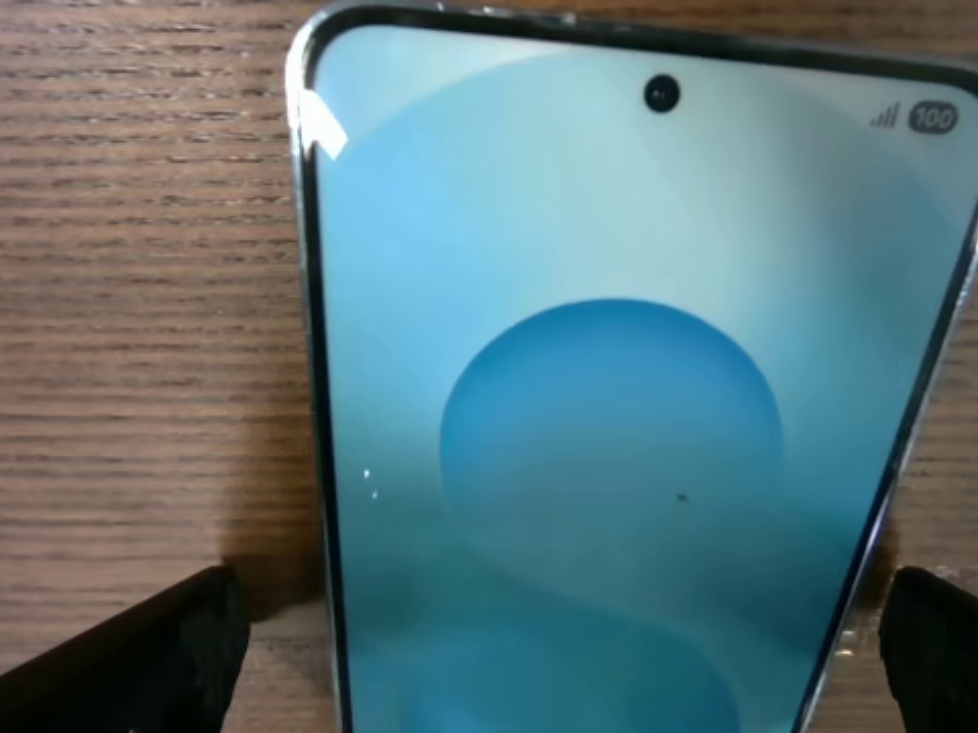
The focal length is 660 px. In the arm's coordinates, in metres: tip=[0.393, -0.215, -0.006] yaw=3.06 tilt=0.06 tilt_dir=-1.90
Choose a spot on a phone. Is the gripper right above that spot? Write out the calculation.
Phone: pixel (644, 224)
Going straight down, the gripper lands at: (564, 602)
Gap right in the image ≈ 0.008 m
Gap up in the image ≈ 0.055 m
Image right, in the arm's axes = (cos(yaw), sin(yaw)) = (cos(3.06), sin(3.06)) = (-0.997, 0.082)
Image up, in the arm's axes = (-sin(yaw), cos(yaw)) = (-0.082, -0.997)
Move = gap right * image right + gap up * image up = 0.008 * (-0.997, 0.082) + 0.055 * (-0.082, -0.997) = (-0.012, -0.054) m
Goal = tip + move = (0.393, -0.215) + (-0.012, -0.054) = (0.381, -0.269) m
Length of the move = sqrt((-0.012)^2 + (-0.054)^2) = 0.055 m
Lined up (within 0.02 m)? 0.055 >= 0.02, so no
